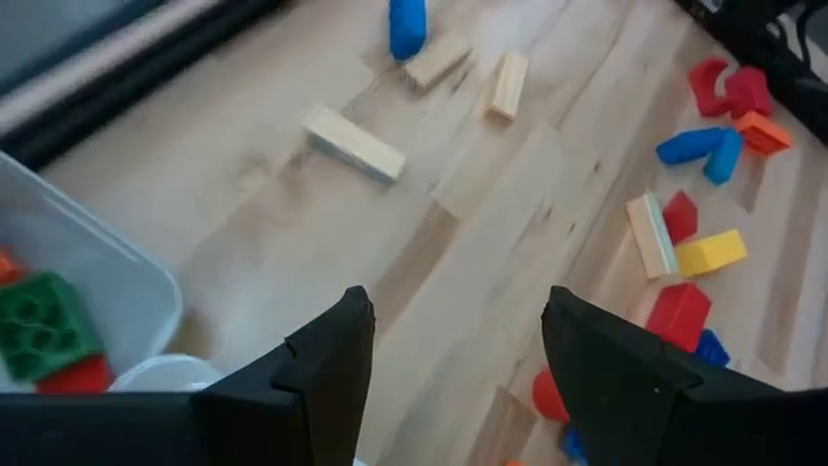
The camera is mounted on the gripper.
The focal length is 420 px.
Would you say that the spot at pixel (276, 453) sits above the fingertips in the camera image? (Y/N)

N.

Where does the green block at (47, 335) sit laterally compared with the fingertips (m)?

0.199 meters left or so.

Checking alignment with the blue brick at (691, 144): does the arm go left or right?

Right, no doubt.

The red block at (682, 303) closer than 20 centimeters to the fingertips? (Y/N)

N

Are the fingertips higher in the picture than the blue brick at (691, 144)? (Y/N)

N.

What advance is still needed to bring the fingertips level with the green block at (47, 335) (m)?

0.084 meters from the fingertips.

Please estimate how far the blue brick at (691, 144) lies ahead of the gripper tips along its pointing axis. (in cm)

34.1 centimeters forward.

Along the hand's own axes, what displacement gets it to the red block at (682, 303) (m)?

It's 0.215 meters right, 0.120 meters down and 0.219 meters forward.

